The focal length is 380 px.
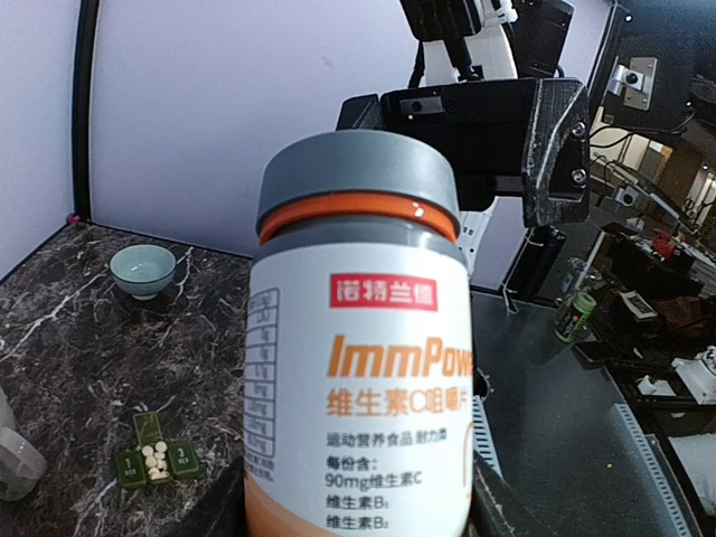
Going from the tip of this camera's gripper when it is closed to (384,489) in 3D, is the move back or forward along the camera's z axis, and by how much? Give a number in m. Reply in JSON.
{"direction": "back", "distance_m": 0.033}

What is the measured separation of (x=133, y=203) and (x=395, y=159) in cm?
84.9

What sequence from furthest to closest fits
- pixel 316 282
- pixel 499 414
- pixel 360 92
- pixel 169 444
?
pixel 360 92 > pixel 499 414 > pixel 169 444 > pixel 316 282

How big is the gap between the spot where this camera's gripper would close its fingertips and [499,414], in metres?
0.529

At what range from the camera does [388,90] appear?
0.640 metres

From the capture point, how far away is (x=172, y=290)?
60.0cm

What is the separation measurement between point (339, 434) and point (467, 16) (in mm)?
171

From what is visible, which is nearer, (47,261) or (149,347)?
(149,347)

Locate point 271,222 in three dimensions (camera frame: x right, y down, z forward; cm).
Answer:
(-1.7, -1.0, 8.1)

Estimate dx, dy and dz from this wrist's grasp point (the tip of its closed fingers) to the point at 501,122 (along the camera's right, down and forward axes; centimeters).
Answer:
(7.1, -12.5, 7.3)

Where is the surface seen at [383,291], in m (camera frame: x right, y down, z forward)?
(0.006, 0.004, 0.067)

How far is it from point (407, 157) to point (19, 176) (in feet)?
2.513

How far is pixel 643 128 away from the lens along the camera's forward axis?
0.563 meters

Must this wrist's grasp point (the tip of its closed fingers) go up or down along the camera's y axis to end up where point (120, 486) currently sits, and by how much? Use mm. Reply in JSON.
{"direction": "down", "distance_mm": 174}

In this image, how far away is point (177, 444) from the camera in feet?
1.173

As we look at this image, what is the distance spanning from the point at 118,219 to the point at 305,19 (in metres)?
0.599

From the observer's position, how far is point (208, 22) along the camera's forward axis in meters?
0.572

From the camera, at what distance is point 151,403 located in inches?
16.31

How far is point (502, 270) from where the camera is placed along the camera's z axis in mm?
842

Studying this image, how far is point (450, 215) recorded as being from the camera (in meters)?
0.081

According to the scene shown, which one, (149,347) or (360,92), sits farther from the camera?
(360,92)

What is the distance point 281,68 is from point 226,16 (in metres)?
0.149

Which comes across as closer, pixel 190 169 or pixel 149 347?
pixel 149 347

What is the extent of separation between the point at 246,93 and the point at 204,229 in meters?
0.306

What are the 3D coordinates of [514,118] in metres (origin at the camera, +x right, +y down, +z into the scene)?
(0.077, -0.071, 0.159)

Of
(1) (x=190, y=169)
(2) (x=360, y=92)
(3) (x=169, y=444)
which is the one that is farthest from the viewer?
(1) (x=190, y=169)

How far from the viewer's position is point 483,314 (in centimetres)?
76.8
